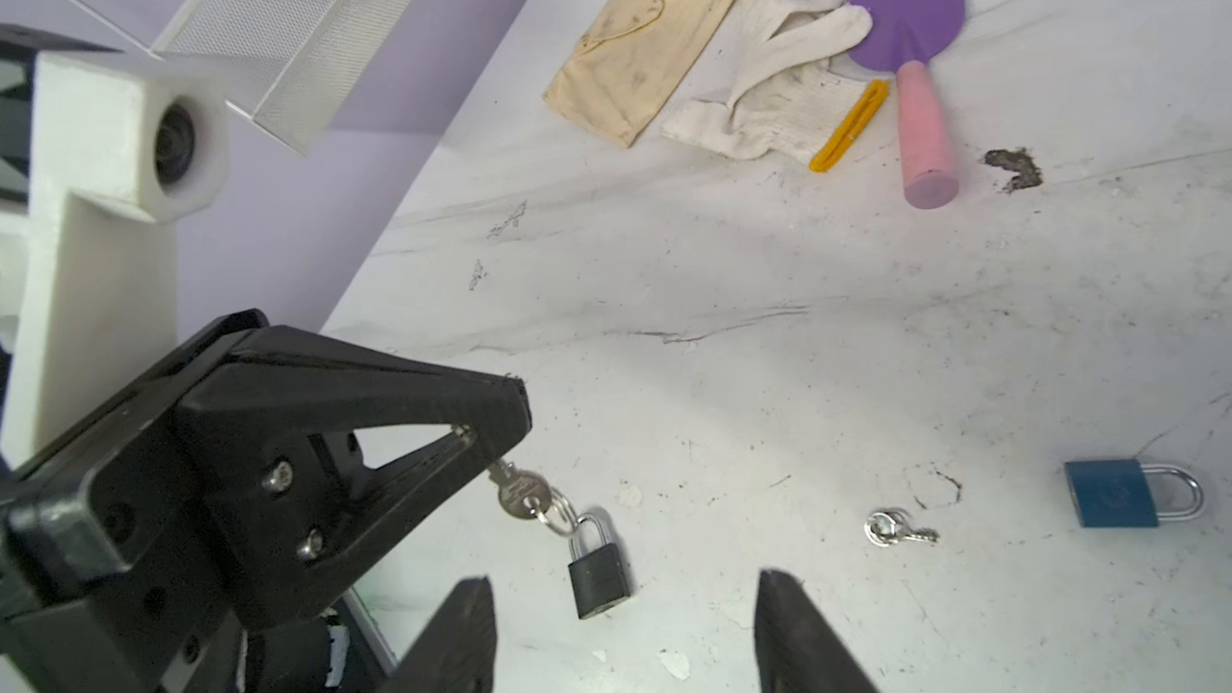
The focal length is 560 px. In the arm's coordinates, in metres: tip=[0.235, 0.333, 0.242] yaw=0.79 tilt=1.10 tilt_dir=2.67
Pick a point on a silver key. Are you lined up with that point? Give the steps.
Silver key: pixel (889, 529)
Where the gripper would land if lowered straight down: (857, 627)
Error right in the picture ≈ 0.024 m
Error up in the picture ≈ 0.037 m
Picture right, in the arm's axes = (cos(yaw), sin(yaw)) = (cos(0.79), sin(0.79)) = (0.704, 0.710)
Picture up, in the arm's axes = (-sin(yaw), cos(yaw)) = (-0.710, 0.704)
Move = error right * picture right + error up * picture up = 0.024 * (0.704, 0.710) + 0.037 * (-0.710, 0.704) = (-0.009, 0.043) m
New position = tip + move = (0.235, 0.333) + (-0.009, 0.043) = (0.226, 0.376) m
Length of the move = sqrt((-0.009)^2 + 0.043^2) = 0.044 m
Lined up (within 0.02 m)? 0.044 >= 0.02, so no
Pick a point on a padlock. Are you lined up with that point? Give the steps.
Padlock: pixel (596, 567)
Where the gripper would land if lowered straight down: (857, 627)
Error right in the picture ≈ -0.134 m
Error up in the picture ≈ 0.030 m
Picture right, in the arm's axes = (cos(yaw), sin(yaw)) = (cos(0.79), sin(0.79)) = (0.704, 0.710)
Picture up, in the arm's axes = (-sin(yaw), cos(yaw)) = (-0.710, 0.704)
Move = error right * picture right + error up * picture up = -0.134 * (0.704, 0.710) + 0.030 * (-0.710, 0.704) = (-0.116, -0.074) m
New position = tip + move = (0.235, 0.333) + (-0.116, -0.074) = (0.119, 0.259) m
Length of the move = sqrt((-0.116)^2 + (-0.074)^2) = 0.138 m
Lined up (within 0.02 m)? 0.138 >= 0.02, so no
